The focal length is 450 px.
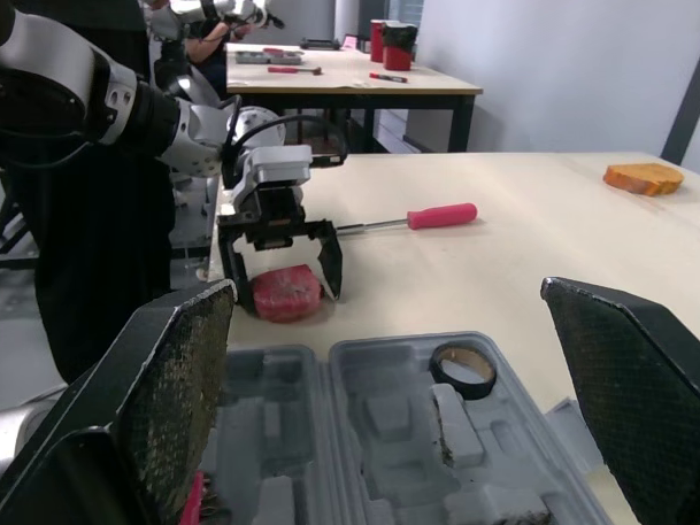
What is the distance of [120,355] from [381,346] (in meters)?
0.253

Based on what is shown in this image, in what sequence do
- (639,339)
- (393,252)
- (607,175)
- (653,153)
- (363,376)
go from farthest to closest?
(653,153), (607,175), (393,252), (363,376), (639,339)

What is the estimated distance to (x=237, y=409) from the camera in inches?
10.83

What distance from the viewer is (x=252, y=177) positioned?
347mm

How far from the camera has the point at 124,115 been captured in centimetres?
34.5

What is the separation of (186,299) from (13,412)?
0.300 meters

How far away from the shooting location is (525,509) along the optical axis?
0.213 metres

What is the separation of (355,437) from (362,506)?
0.043m

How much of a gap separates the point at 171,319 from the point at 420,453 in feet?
0.707

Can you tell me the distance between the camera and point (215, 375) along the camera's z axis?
8.8 centimetres

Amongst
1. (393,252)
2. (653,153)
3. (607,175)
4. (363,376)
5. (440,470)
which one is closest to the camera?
(440,470)

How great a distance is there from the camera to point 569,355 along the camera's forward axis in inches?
3.63

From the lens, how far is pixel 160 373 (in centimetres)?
6.4

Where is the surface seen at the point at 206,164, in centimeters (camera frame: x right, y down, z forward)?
(-12.7, -8.7, 39.7)

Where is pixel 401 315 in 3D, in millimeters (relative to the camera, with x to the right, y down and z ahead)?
(42, 43, 373)

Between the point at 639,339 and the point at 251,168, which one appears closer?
the point at 639,339

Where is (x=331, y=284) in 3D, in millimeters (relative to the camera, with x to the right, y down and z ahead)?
(-16, 18, 384)

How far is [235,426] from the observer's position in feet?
0.865

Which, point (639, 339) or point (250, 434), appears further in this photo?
point (250, 434)

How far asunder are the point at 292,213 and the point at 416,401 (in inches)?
7.07

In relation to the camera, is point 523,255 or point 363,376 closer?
point 363,376

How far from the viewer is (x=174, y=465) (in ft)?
0.222

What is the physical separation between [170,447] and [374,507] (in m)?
0.180
